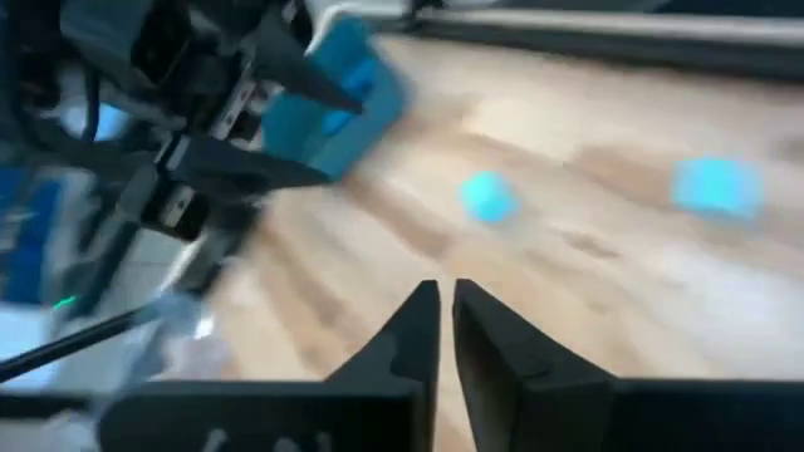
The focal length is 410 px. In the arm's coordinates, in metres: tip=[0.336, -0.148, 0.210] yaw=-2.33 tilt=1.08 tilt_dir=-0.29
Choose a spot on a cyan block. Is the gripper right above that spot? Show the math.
Cyan block: pixel (486, 192)
Where the gripper would land: (647, 399)
Offset right in the picture ≈ -0.069 m
Offset up in the picture ≈ 0.165 m
Picture right, in the arm's axes = (cos(yaw), sin(yaw)) = (cos(-2.33), sin(-2.33)) = (-0.688, -0.725)
Picture up, in the arm's axes = (-sin(yaw), cos(yaw)) = (0.725, -0.688)
Move = offset right × picture right + offset up × picture up = -0.069 × (-0.688, -0.725) + 0.165 × (0.725, -0.688) = (0.167, -0.063) m
New position = tip + move = (0.336, -0.148) + (0.167, -0.063) = (0.503, -0.211) m
Length of the move = √(0.167² + (-0.063)²) = 0.178 m
Lined up (within 0.02 m)? 0.178 ≥ 0.02, so no
